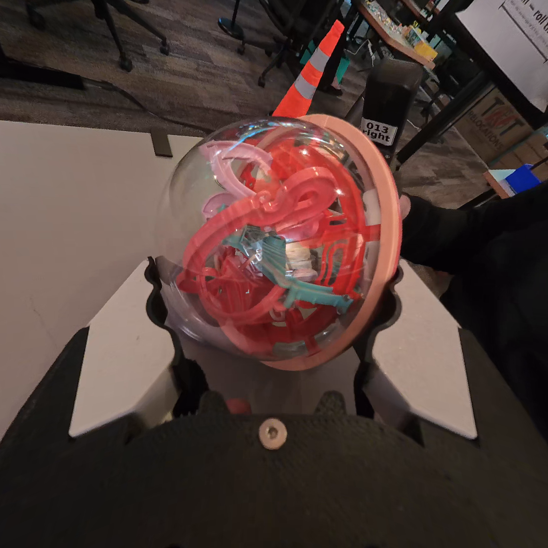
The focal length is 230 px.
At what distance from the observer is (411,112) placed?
3550 mm

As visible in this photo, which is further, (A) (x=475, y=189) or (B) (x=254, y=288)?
(A) (x=475, y=189)

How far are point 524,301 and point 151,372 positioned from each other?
0.354 metres

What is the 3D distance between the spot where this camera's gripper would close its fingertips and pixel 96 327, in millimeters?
101

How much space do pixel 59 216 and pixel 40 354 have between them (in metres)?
0.119

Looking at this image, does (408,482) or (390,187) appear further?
(390,187)

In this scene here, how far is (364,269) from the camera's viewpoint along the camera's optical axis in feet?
0.352

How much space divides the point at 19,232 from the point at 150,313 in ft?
0.648

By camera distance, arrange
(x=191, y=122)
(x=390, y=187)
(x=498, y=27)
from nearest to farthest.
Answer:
1. (x=390, y=187)
2. (x=498, y=27)
3. (x=191, y=122)

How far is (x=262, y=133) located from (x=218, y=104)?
181.9 centimetres

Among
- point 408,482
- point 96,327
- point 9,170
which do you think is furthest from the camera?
point 9,170

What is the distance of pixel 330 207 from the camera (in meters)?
0.112

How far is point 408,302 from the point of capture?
0.296ft

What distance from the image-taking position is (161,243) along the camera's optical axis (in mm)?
122

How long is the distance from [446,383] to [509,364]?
28.1 centimetres

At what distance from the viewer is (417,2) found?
3.352 metres

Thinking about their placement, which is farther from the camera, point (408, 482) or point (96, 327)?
point (96, 327)

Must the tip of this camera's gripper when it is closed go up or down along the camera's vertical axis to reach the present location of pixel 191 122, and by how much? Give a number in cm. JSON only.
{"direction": "up", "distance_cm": 87.7}

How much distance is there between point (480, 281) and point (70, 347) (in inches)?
15.62

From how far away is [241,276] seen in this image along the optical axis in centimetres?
11.0

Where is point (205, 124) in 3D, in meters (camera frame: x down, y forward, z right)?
(-0.919, 1.409, -0.417)

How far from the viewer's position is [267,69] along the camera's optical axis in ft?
6.092

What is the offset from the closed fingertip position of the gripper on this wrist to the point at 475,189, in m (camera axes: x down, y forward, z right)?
(-1.202, 3.145, 2.883)

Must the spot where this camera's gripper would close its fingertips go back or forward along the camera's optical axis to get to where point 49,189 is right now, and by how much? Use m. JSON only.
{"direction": "forward", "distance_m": 0.060}

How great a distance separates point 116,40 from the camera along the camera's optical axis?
1222 mm

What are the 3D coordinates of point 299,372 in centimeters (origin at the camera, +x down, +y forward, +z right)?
(10.4, 24.2, 2.7)

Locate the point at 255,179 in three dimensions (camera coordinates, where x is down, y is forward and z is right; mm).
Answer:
(-46, 112, -9)
